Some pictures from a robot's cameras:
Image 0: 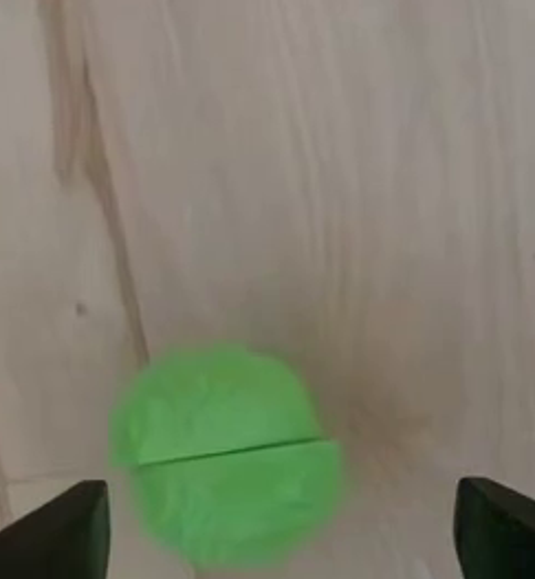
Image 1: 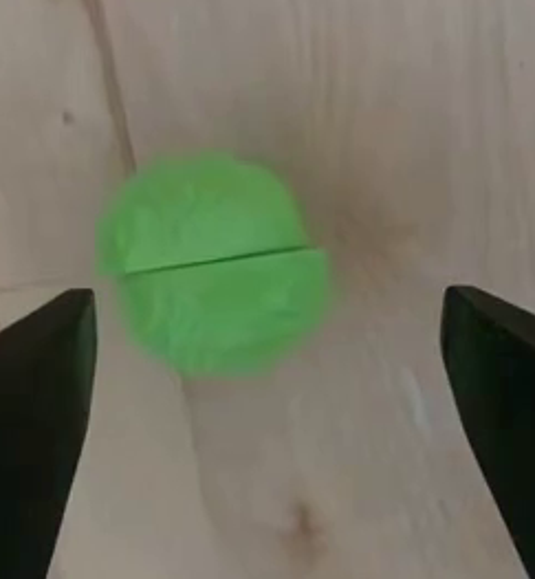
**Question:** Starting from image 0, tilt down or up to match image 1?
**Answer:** down

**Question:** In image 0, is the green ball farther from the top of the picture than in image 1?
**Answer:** yes

